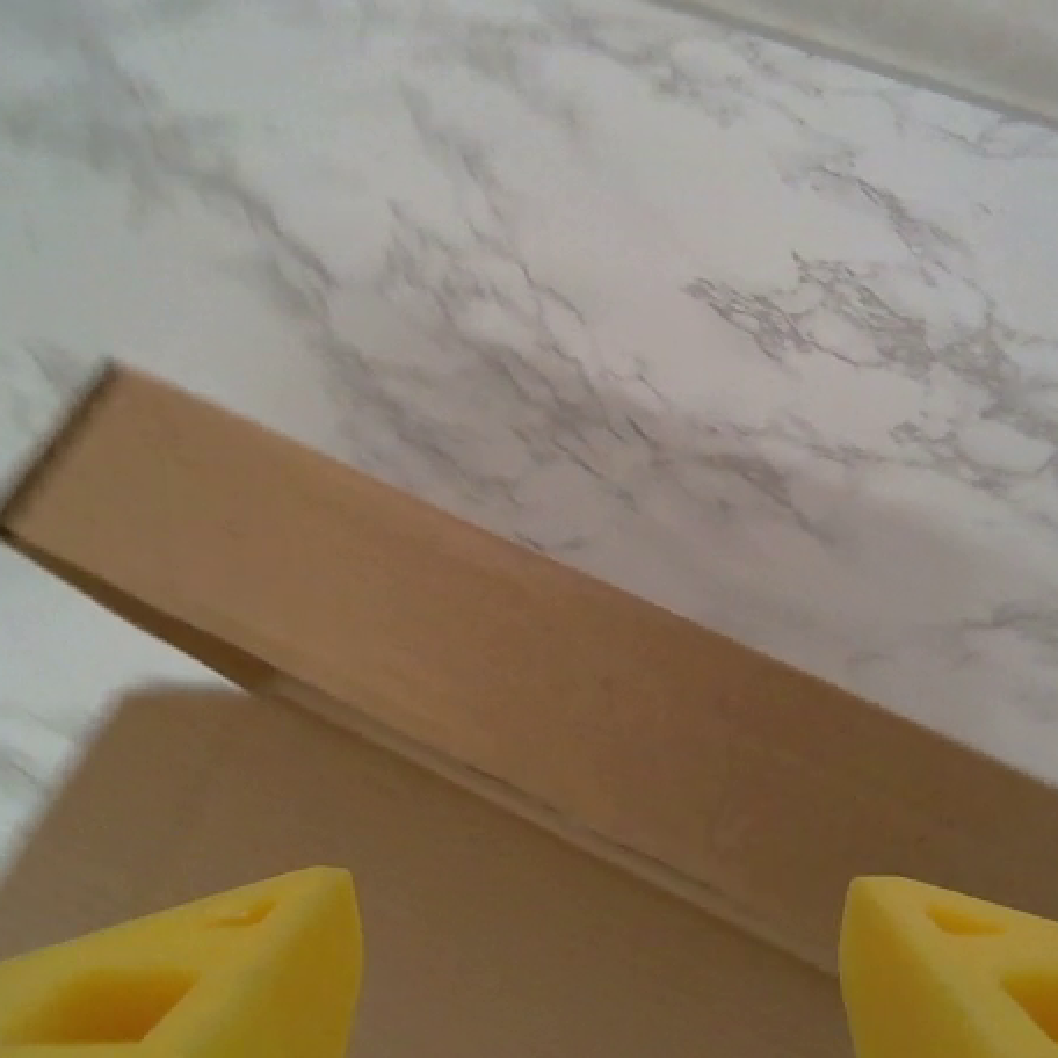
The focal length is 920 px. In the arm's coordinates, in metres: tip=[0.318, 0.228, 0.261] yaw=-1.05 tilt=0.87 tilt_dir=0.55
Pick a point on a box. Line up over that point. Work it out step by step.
Box: pixel (604, 817)
Where the gripper would land: (624, 968)
Gap right in the image ≈ -0.003 m
Gap up in the image ≈ 0.026 m
Image right, in the arm's axes = (cos(yaw), sin(yaw)) = (cos(-1.05), sin(-1.05)) = (0.498, -0.867)
Image up, in the arm's axes = (-sin(yaw), cos(yaw)) = (0.867, 0.498)
Move = gap right × image right + gap up × image up = -0.003 × (0.498, -0.867) + 0.026 × (0.867, 0.498) = (0.021, 0.016) m
Target = tip + move = (0.318, 0.228) + (0.021, 0.016) = (0.339, 0.244) m
Distance to move = √(0.021² + 0.016²) = 0.026 m
Already lined up (within 0.02 m)? 0.026 ≥ 0.02, so no
